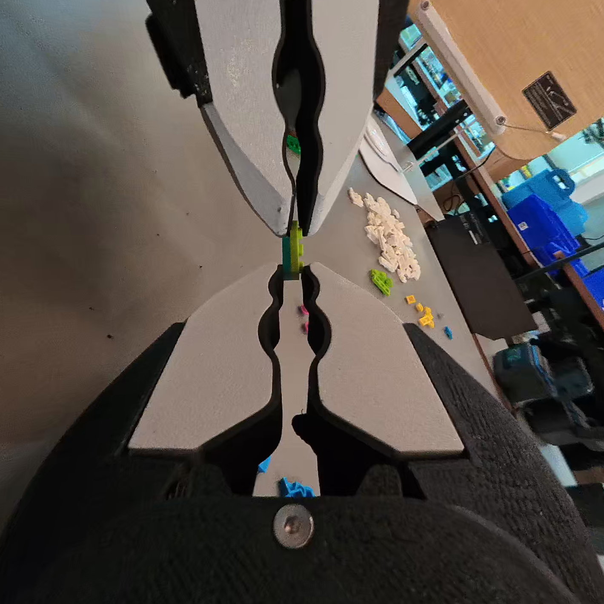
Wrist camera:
From the camera, how far is the spot at column 465, row 117? A rough figure will do. -> Its depth is about 80 cm.
From the camera, how far is the spot at column 156, row 106? A rough figure will do. -> Its depth is about 22 cm.
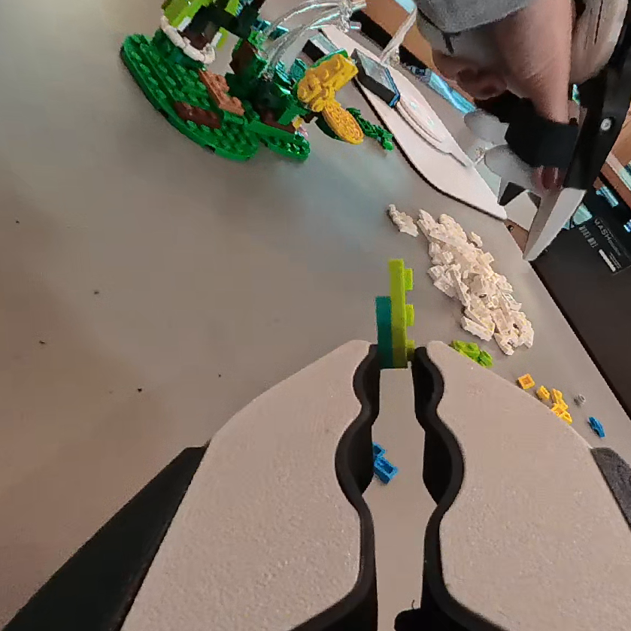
From the camera, how far is the spot at column 468, row 10? A rough figure will do. -> Its depth is about 29 cm.
From the camera, how far is the spot at column 119, row 550? A rough figure will do. -> Its depth is about 8 cm.
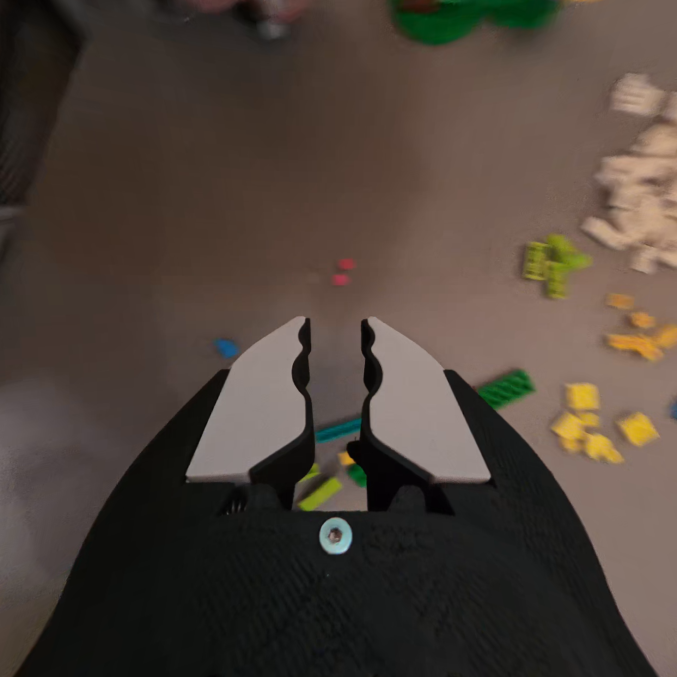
From the camera, how far is the spot at column 32, row 154? A rough figure will do. -> Its depth is about 20 cm.
From the camera, how far is the spot at column 633, row 288? A rough figure will do. -> Its depth is about 19 cm.
